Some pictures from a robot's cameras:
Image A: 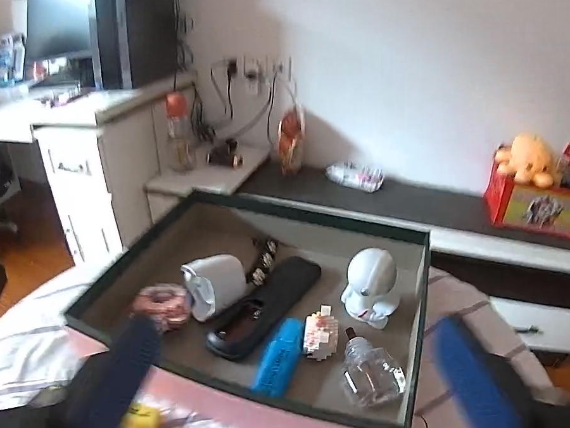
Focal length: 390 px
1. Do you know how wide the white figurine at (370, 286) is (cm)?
4.2
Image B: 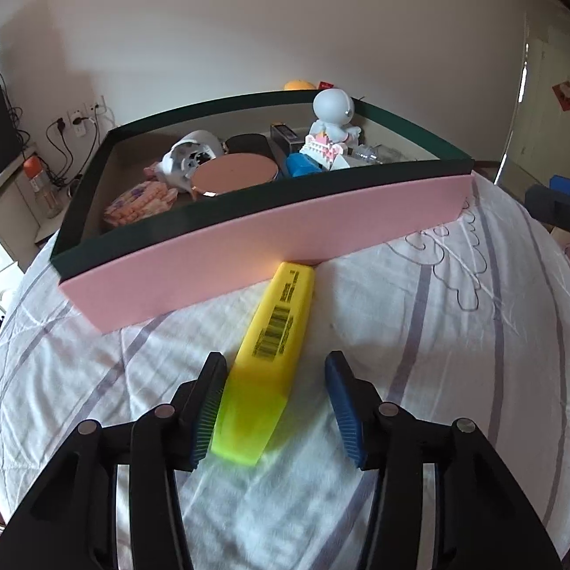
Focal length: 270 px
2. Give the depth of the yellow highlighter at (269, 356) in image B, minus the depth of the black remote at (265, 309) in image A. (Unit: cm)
-24.1
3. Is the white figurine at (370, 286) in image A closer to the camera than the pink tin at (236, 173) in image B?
no
